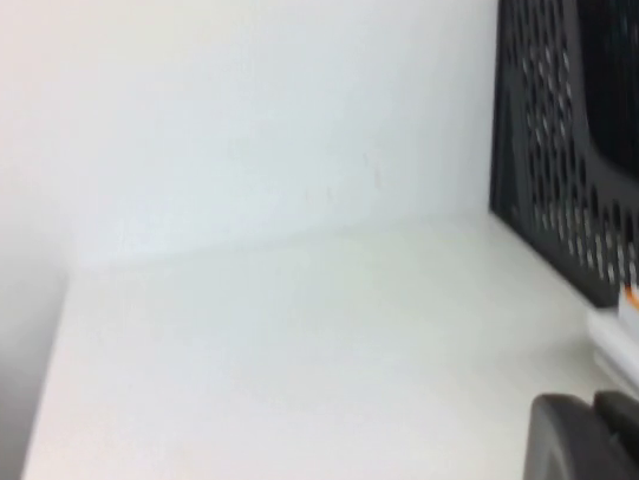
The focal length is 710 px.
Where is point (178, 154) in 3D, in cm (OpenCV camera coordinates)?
(-10.9, -6.7, 55.4)

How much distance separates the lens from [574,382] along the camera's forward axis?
0.423m

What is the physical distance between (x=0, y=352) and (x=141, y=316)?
0.164 m

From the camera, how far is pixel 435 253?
22.41 inches

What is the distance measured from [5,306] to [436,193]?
1.219 ft

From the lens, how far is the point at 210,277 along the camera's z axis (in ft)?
1.791

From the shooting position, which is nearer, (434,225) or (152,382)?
(152,382)

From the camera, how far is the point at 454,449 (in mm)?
376

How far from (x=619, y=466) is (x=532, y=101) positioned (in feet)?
1.637

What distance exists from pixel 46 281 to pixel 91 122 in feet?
0.446

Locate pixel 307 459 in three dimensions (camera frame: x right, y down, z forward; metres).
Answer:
(-0.006, 0.115, 0.372)

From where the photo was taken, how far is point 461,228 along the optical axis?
60.8 cm

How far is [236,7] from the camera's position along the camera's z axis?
52.1cm

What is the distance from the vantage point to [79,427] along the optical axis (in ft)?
1.306

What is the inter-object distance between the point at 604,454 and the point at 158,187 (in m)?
0.503

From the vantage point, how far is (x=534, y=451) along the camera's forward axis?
0.363 ft

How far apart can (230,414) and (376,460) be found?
89mm

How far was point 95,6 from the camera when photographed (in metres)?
0.494

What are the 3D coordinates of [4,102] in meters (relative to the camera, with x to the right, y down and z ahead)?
(-0.222, -0.097, 0.503)

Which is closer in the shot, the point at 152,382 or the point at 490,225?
the point at 152,382
